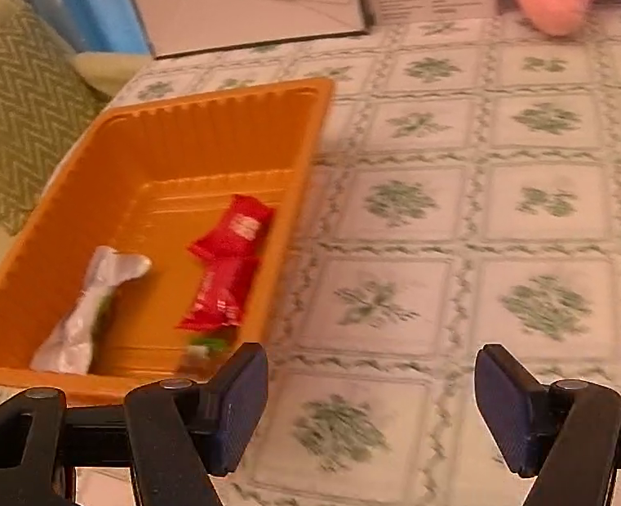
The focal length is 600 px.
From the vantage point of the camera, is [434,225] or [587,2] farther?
[587,2]

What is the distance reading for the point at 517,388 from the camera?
10.0 cm

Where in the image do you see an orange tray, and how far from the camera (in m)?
(178, 136), 0.496 m

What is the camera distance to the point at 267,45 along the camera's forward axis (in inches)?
25.98

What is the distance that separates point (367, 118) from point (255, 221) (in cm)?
15.1

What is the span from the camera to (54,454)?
0.074 metres

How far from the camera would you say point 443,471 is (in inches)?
11.17

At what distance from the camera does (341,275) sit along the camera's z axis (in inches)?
15.53

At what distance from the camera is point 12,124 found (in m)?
1.168

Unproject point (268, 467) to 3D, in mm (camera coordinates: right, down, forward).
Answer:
(-24, 114, 313)

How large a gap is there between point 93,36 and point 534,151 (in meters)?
1.313

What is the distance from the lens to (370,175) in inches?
17.93

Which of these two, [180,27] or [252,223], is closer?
[252,223]

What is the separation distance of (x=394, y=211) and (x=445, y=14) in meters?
0.294

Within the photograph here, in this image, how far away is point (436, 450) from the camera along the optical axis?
29.3 centimetres

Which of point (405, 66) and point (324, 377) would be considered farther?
point (405, 66)

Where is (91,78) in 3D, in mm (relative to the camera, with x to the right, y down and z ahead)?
(-505, -387, 1292)

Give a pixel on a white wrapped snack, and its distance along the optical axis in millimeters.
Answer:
[88, 308], 399 millimeters
